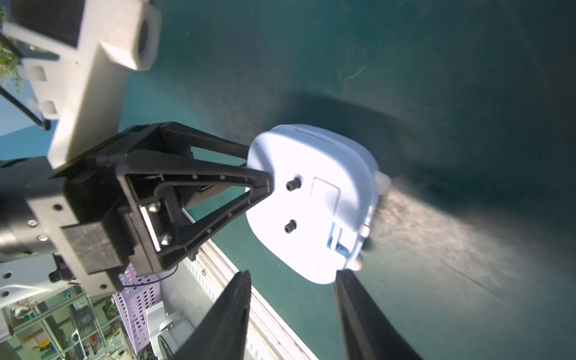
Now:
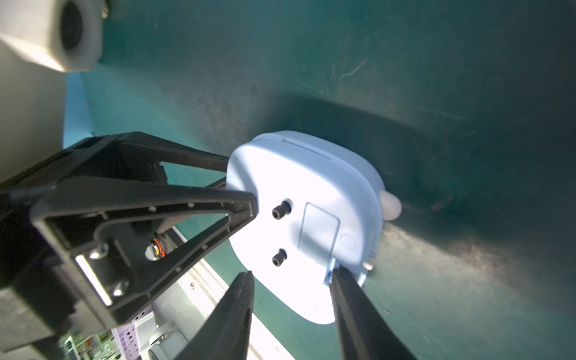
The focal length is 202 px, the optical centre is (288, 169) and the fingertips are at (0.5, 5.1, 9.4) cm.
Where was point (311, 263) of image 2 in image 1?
[317, 229]
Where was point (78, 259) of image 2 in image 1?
[141, 209]
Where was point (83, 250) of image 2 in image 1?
[146, 203]
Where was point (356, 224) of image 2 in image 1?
[354, 195]
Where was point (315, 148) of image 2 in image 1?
[322, 135]
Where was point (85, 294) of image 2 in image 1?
[143, 239]
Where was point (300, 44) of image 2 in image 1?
[311, 53]
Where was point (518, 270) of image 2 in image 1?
[487, 237]
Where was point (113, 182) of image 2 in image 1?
[166, 157]
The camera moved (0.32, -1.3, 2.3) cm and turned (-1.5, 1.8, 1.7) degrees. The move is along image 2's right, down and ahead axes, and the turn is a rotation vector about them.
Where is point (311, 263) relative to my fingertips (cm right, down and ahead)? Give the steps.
Same point in image 1: (317, 229)
Lens distortion: small
Corrected for the turn = (317, 229) rotated by (1.5, -1.8, -1.7) degrees = (312, 222)
Parallax in y = 222 − 263 = -41 px
Pixels from centre = 222 − 169 = 53 px
Depth = (focal length × move down − pixels from centre × move ahead) / parallax = (202 × (-1.3) − 53 × 2.3) / (-41) = (-262.6 − 121.9) / (-41) = -384.5 / (-41) = 9.4 cm
Right of the camera ≈ 1.1 cm
Down from the camera ≈ 4.1 cm
Offset = (right, down, depth) − fingertips = (1.1, 4.1, 9.4) − (0.5, 5.1, 9.4) = (0.6, -1.0, 0.0) cm
Between the fingers? yes
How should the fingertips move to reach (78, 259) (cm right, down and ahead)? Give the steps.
Same point in image 1: (141, 209)
Lens distortion: small
Corrected for the turn = (141, 209) rotated by (1.5, -1.8, -1.7) degrees = (133, 209)
Parallax in x = 133 − 78 = 55 px
Pixels from centre = 133 − 288 = -155 px
Depth = (focal length × move right − pixels from centre × move ahead) / parallax = (202 × 0.32 − (-155) × 2.3) / 55 = (64.64 − (-356.5)) / 55 = 421.14 / 55 = 7.7 cm
Right of the camera ≈ -8.1 cm
Down from the camera ≈ 3.2 cm
Offset = (right, down, depth) − fingertips = (-8.1, 3.2, 7.7) − (0.5, 5.1, 9.4) = (-8.6, -1.9, -1.7) cm
Between the fingers? no
